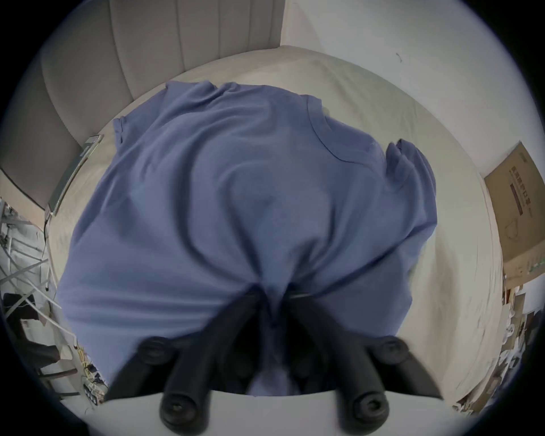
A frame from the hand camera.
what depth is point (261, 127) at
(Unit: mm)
148
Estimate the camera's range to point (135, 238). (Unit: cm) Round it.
11
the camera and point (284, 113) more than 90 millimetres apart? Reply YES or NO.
YES
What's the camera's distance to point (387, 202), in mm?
139
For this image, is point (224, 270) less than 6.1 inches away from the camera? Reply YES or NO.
YES
